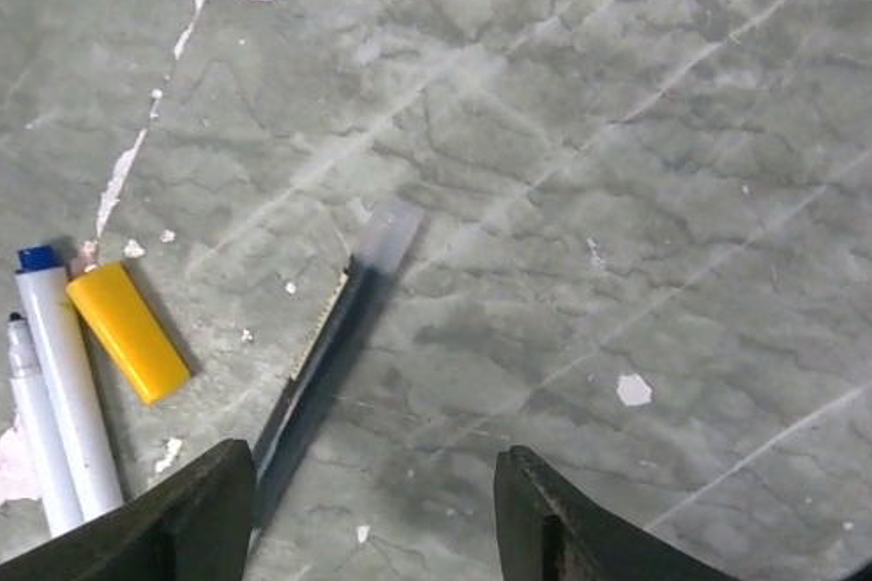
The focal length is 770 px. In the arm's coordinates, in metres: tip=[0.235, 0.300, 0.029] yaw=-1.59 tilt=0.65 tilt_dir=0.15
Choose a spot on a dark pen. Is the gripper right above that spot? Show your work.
Dark pen: pixel (329, 364)
Where the gripper would land: (389, 429)
Error right in the image ≈ -0.012 m
Error up in the image ≈ 0.015 m
Image right, in the arm's axes = (cos(yaw), sin(yaw)) = (cos(-1.59), sin(-1.59)) = (-0.019, -1.000)
Image up, in the arm's axes = (-sin(yaw), cos(yaw)) = (1.000, -0.019)
Move = error right × image right + error up × image up = -0.012 × (-0.019, -1.000) + 0.015 × (1.000, -0.019) = (0.015, 0.012) m
Target = tip + move = (0.235, 0.300) + (0.015, 0.012) = (0.250, 0.312) m
Length of the move = √(0.015² + 0.012²) = 0.019 m
Lined up (within 0.02 m)? 0.019 < 0.02, so yes
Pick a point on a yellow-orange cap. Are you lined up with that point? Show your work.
Yellow-orange cap: pixel (129, 331)
Where the gripper would land: (389, 429)
Error right in the image ≈ -0.054 m
Error up in the image ≈ 0.023 m
Image right, in the arm's axes = (cos(yaw), sin(yaw)) = (cos(-1.59), sin(-1.59)) = (-0.019, -1.000)
Image up, in the arm's axes = (-sin(yaw), cos(yaw)) = (1.000, -0.019)
Move = error right × image right + error up × image up = -0.054 × (-0.019, -1.000) + 0.023 × (1.000, -0.019) = (0.024, 0.054) m
Target = tip + move = (0.235, 0.300) + (0.024, 0.054) = (0.259, 0.354) m
Length of the move = √(0.024² + 0.054²) = 0.059 m
Lined up (within 0.02 m)? 0.059 ≥ 0.02, so no
